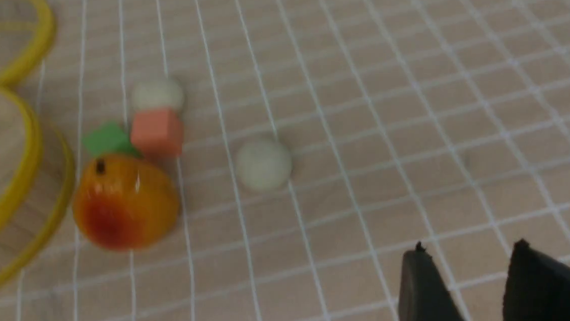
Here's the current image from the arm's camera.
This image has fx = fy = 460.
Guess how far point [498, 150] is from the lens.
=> ~38.2 centimeters.
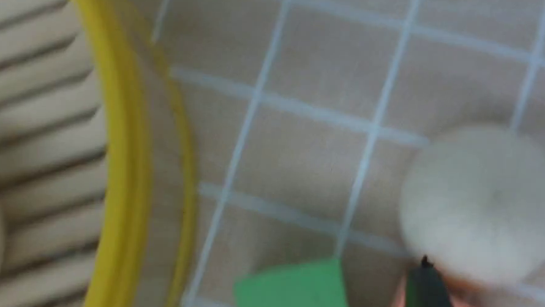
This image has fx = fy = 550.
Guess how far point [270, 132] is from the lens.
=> ~22.7 centimeters.
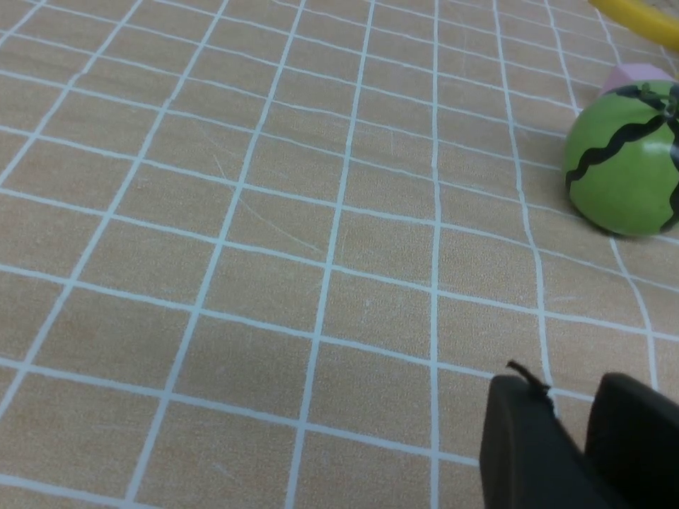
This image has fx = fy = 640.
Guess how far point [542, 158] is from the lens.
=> ~37.7 centimeters.
